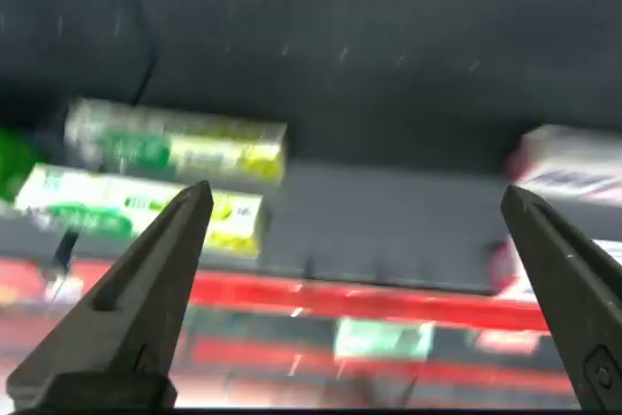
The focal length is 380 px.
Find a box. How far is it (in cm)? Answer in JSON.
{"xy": [189, 144], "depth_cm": 36.4}
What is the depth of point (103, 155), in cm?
38.6
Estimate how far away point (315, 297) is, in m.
0.35
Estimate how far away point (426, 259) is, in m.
0.37
